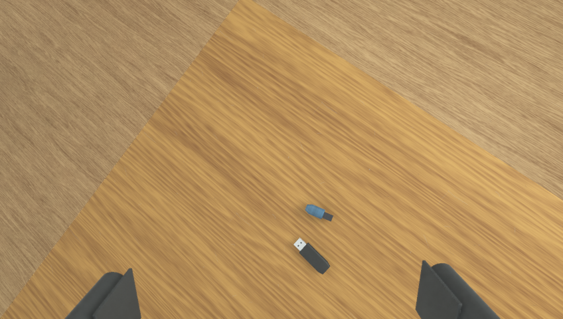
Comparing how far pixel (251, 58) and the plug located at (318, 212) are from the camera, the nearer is the plug located at (318, 212).
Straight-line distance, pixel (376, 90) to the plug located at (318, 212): 177 mm.
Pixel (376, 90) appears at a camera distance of 363 mm.
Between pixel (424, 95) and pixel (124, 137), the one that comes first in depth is pixel (424, 95).
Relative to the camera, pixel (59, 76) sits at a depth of 1269 mm.
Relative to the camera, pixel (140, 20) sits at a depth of 1218 mm.
